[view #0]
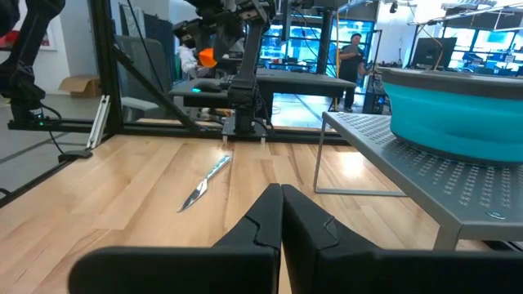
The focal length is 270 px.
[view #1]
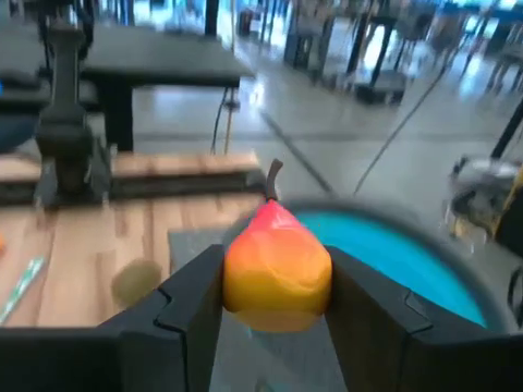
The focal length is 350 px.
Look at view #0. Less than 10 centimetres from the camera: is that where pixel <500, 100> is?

no

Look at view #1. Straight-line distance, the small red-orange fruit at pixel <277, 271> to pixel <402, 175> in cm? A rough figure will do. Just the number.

299

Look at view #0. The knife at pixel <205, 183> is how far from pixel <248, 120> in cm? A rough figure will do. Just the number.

31

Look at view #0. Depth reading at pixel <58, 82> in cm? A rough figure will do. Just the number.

398

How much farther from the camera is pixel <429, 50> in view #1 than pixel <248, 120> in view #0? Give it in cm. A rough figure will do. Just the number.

429

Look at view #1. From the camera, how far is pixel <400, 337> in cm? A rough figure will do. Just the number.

6

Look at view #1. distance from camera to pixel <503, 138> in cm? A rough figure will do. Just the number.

293

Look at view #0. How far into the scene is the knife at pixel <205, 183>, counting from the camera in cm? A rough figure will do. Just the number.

51

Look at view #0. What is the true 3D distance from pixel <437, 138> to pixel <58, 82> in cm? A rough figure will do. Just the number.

502

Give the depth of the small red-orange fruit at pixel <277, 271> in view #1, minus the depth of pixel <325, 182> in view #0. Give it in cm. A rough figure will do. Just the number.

-46

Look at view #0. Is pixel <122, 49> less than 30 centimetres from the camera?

no

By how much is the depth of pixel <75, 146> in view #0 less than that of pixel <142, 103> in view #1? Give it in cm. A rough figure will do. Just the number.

268

